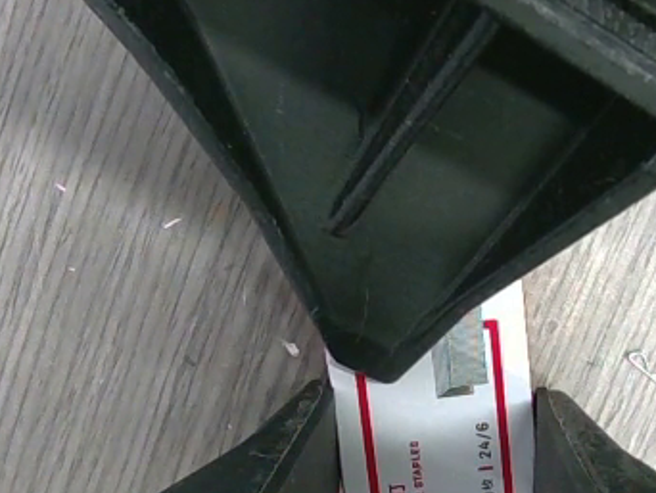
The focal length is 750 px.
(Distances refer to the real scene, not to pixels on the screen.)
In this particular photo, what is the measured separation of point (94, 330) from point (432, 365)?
6.7 centimetres

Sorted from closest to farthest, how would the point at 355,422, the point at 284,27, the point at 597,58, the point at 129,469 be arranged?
the point at 597,58 < the point at 284,27 < the point at 355,422 < the point at 129,469

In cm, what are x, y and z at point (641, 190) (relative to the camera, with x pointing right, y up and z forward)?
(3.3, 0.6, 7.7)

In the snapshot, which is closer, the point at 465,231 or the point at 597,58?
the point at 597,58

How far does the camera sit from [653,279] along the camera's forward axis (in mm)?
145

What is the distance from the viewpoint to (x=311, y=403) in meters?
0.129

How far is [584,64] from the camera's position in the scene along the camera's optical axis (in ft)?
0.222

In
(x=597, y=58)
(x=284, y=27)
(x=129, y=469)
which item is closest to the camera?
(x=597, y=58)

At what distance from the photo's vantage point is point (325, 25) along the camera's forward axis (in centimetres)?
8.7

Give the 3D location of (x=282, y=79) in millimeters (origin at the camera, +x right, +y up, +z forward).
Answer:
(-5, 20, 93)

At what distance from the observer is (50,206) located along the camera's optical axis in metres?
0.154

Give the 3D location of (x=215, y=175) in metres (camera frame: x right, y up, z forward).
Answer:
(-0.021, 0.013, 0.151)

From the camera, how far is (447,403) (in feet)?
0.440

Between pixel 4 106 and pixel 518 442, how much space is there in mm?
113

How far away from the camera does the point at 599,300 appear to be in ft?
0.479

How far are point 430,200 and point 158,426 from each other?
0.084 m

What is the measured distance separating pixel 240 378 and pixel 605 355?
7.4 cm

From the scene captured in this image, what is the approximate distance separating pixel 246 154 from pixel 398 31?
0.027 meters

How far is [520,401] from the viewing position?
134 mm

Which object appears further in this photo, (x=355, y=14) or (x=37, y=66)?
(x=37, y=66)

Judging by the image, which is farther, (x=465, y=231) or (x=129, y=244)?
(x=129, y=244)

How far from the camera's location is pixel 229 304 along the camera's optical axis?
15.2cm
